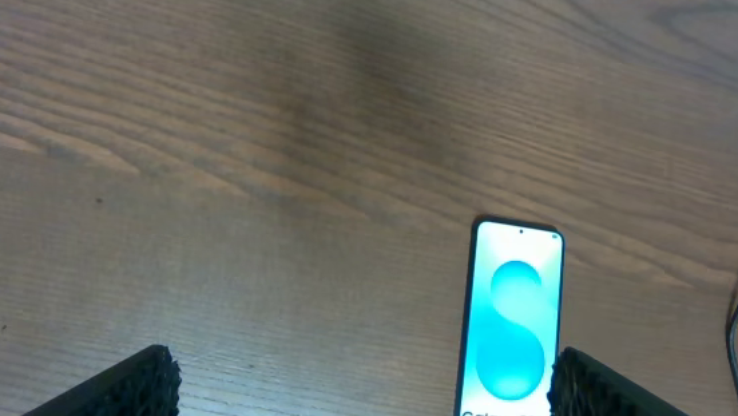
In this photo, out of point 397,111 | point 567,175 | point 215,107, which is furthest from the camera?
point 567,175

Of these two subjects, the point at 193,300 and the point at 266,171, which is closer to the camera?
the point at 193,300

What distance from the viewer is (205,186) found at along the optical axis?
29.7 centimetres

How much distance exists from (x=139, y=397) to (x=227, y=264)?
21.8 cm

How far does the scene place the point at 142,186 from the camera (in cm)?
28.8

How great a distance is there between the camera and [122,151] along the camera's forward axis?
11.39 inches

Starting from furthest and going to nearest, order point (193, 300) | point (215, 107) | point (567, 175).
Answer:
point (567, 175), point (215, 107), point (193, 300)

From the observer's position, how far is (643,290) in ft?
1.175

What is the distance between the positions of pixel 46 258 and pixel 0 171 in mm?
62

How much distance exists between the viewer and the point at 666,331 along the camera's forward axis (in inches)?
14.04

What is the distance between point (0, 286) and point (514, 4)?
0.430 metres

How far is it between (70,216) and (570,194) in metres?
0.367

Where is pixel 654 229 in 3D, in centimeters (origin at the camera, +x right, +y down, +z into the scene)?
(24.5, 1.8, 37.0)

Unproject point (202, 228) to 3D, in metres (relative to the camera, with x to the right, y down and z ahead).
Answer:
(-0.112, 0.014, 0.292)

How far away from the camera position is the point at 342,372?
297 millimetres

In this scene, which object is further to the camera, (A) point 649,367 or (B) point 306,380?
(A) point 649,367

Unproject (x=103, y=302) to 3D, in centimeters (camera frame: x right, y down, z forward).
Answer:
(-16.9, 6.0, 27.2)

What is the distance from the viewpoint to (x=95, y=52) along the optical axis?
0.970 feet

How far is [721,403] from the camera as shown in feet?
1.171

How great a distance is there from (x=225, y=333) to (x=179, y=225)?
0.078 metres

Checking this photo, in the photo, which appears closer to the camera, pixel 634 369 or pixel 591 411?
pixel 591 411

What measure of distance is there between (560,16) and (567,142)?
0.377ft

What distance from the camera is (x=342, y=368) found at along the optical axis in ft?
0.975
